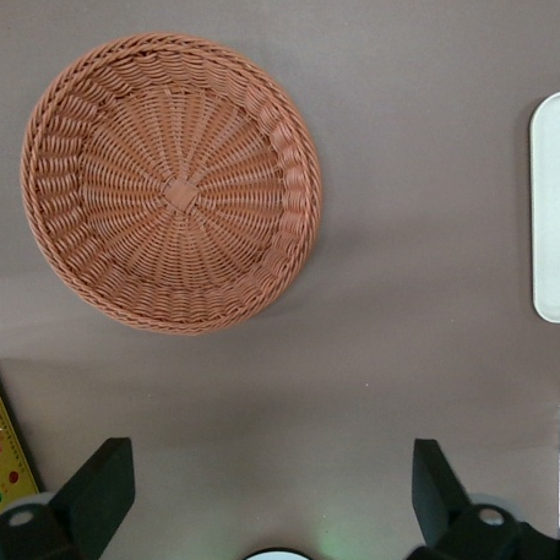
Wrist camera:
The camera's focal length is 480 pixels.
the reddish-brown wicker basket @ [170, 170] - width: 29.2 cm
